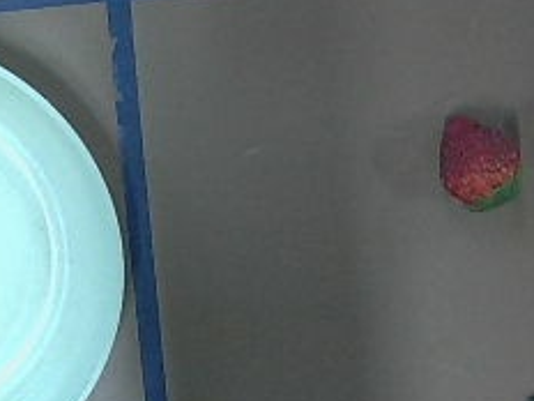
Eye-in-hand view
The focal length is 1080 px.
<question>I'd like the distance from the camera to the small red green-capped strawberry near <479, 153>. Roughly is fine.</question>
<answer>43 cm</answer>
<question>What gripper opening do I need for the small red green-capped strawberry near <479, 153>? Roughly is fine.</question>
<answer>3 cm</answer>
